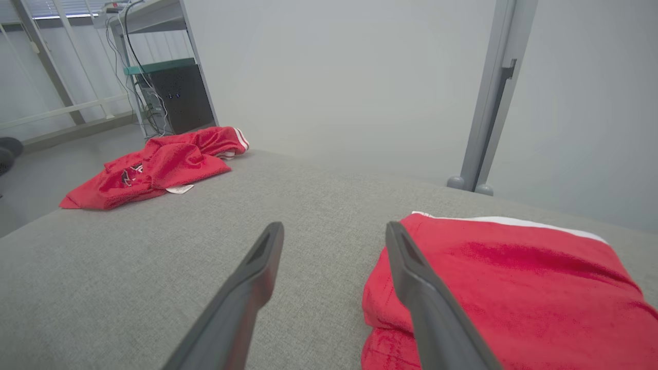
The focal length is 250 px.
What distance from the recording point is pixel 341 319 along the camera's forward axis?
0.618ft

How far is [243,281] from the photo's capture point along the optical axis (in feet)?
0.247

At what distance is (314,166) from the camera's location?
18.00 inches

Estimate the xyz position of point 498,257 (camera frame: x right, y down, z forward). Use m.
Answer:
(0.114, 0.035, 0.170)

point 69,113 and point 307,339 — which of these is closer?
point 307,339

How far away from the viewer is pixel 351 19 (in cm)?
60.0

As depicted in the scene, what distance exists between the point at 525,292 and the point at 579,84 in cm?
50.2

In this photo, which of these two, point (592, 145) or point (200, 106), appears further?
point (200, 106)

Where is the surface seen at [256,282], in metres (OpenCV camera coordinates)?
(-0.022, 0.023, 0.078)

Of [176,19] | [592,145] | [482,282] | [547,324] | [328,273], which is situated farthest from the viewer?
[176,19]

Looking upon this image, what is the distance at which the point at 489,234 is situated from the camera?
0.616 ft

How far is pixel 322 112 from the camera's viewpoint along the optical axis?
2.549 ft

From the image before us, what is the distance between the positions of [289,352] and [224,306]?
0.129 meters

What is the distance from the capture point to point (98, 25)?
150.2cm

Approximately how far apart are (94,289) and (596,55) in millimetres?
763

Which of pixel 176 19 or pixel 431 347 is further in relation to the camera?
pixel 176 19

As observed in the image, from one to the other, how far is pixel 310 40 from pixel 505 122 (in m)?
0.525

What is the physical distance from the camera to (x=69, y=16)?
1899 millimetres

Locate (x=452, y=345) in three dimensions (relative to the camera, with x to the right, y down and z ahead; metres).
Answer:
(0.029, 0.033, 0.058)

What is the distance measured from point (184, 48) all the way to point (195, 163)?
118.87 inches

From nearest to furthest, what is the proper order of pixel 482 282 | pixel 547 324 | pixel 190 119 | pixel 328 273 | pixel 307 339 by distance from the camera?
pixel 547 324 → pixel 482 282 → pixel 307 339 → pixel 328 273 → pixel 190 119

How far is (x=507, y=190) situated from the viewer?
57.9 cm

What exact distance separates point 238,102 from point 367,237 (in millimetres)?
912
